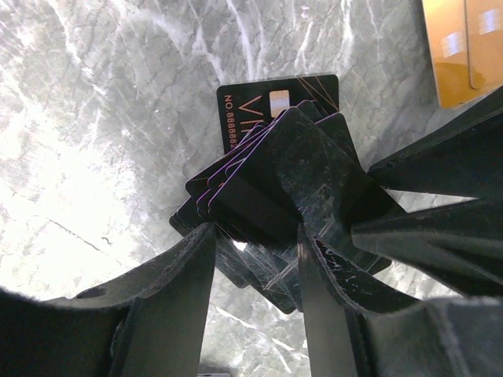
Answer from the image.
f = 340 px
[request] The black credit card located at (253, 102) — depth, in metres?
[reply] 0.144 metres.
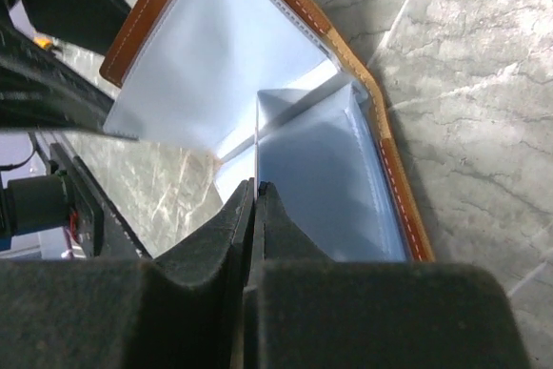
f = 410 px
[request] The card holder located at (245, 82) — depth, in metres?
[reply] 0.162 metres.
